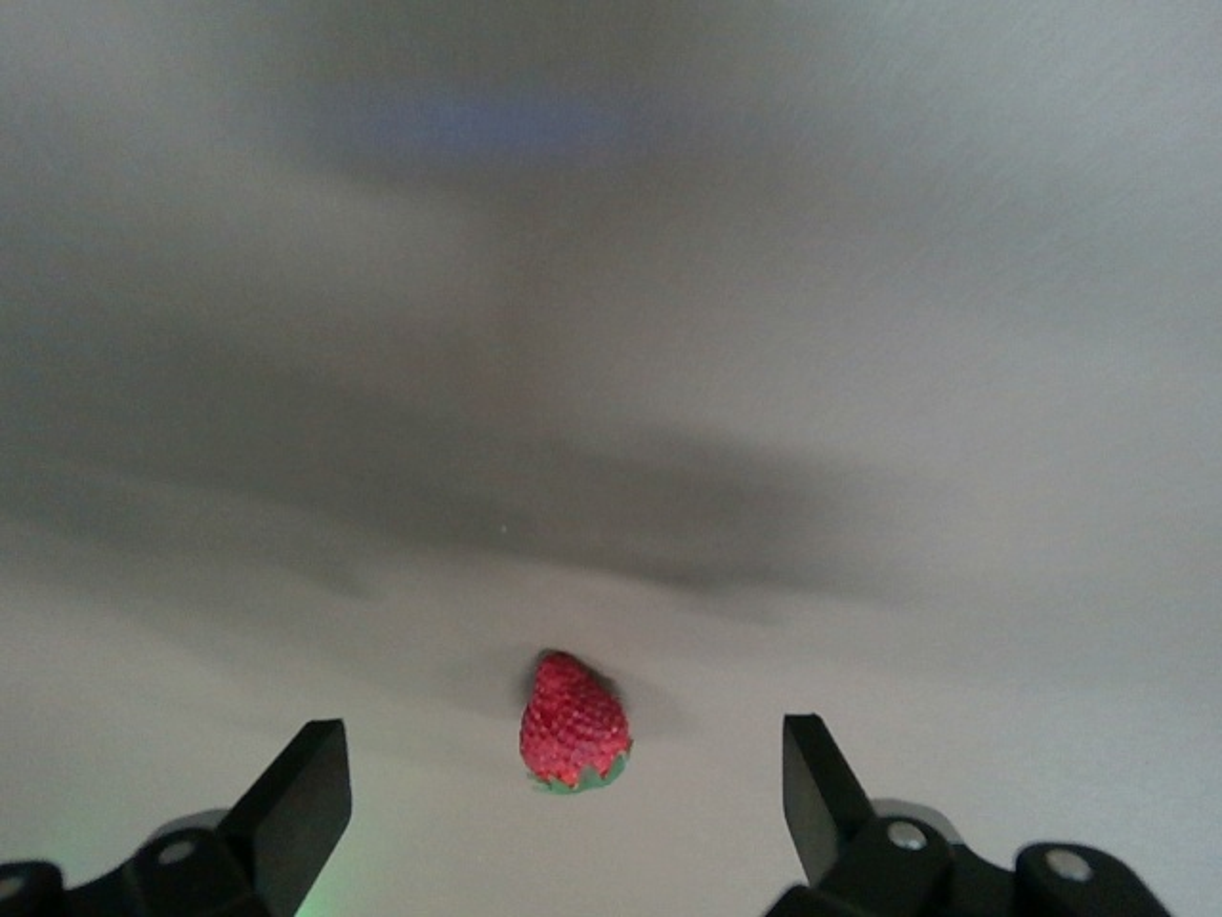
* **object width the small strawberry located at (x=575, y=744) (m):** 0.031
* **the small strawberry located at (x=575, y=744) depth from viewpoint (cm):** 20.1
